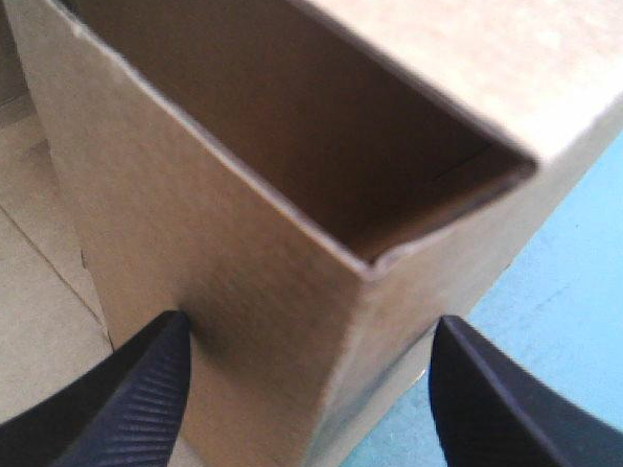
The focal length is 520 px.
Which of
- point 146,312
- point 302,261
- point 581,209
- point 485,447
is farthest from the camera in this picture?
point 581,209

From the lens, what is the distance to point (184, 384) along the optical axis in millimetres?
117

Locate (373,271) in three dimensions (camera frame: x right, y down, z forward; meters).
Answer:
(0.008, 0.005, 0.065)

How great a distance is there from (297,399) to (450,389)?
0.032 metres

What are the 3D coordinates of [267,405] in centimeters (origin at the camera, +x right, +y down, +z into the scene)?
(-1.0, 3.9, 12.0)

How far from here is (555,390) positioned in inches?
9.67

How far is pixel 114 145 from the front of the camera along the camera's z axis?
0.101 metres

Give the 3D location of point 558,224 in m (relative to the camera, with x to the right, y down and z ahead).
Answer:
(0.136, -0.005, 0.289)

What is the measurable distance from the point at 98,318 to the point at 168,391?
162 mm

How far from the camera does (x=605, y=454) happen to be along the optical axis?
0.070 meters

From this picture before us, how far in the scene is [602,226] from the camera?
29.0cm

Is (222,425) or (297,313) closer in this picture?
(297,313)

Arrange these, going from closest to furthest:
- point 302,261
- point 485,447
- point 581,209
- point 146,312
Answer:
point 302,261 → point 485,447 → point 146,312 → point 581,209

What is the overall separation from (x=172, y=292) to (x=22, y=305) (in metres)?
0.168

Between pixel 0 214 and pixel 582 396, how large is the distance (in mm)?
303

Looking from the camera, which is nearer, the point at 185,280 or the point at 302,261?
the point at 302,261

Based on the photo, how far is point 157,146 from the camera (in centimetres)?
8.6

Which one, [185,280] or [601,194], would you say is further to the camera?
[601,194]

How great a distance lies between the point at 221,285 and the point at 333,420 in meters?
0.042

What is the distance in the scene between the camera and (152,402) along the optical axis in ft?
0.317

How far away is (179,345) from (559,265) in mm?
230

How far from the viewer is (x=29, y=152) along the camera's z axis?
29.3cm

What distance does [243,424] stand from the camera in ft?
0.475
